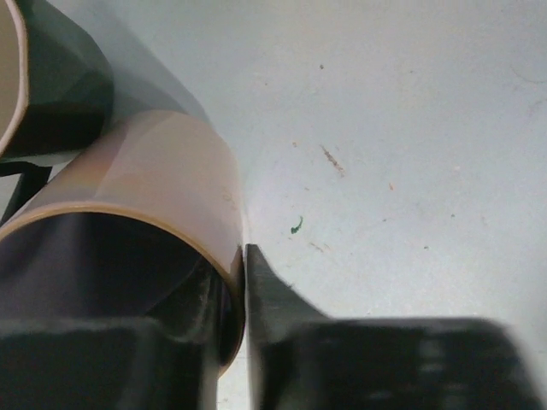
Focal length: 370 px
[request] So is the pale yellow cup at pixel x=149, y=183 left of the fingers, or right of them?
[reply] left
